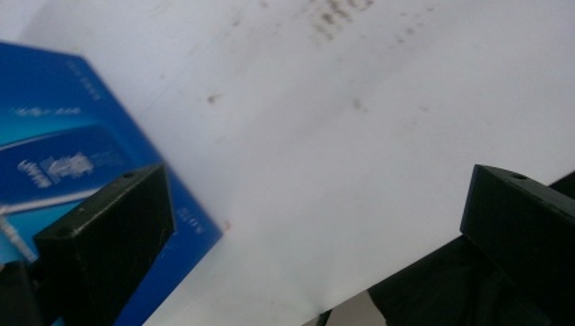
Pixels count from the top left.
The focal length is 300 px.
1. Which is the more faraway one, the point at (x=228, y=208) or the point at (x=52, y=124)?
the point at (x=228, y=208)
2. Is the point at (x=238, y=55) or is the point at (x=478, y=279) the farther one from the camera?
the point at (x=478, y=279)
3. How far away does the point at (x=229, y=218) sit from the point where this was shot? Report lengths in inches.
12.8 inches
